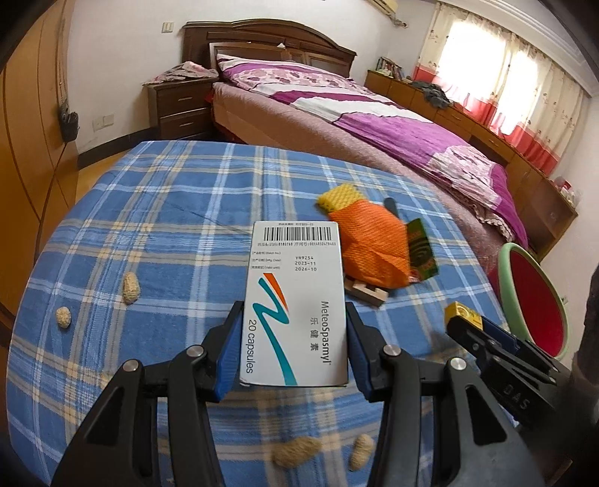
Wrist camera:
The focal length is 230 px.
- Tell which is farther away: the white MeteoSpasmyl capsule box or the blue checked cloth.
A: the blue checked cloth B: the white MeteoSpasmyl capsule box
- A
- Tell me how wide the white MeteoSpasmyl capsule box is. Round it.
- 5 cm
- I want to know how far the white MeteoSpasmyl capsule box seen at (294, 342) is from the blue checked cloth seen at (171, 215).
A: 19 cm B: 51 cm C: 31 cm
- A
